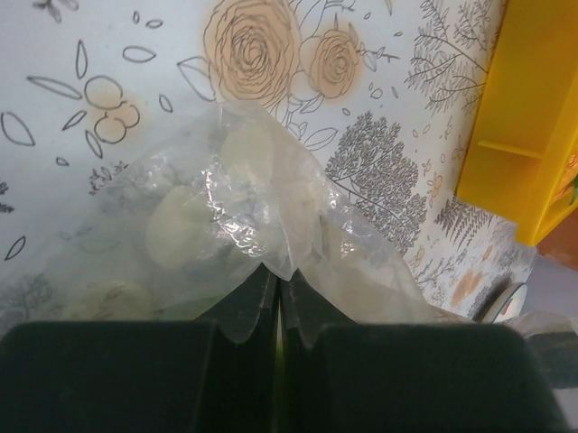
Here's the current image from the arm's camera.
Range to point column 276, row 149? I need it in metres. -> Approx. 0.140 metres
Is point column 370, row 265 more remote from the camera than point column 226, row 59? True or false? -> True
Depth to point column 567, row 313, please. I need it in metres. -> Approx. 0.645 metres
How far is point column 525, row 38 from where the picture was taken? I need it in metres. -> Approx. 0.211 metres
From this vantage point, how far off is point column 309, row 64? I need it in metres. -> Approx. 0.136 metres
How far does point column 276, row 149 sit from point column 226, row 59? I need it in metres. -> Approx. 0.039 metres
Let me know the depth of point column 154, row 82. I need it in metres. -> Approx. 0.102 metres
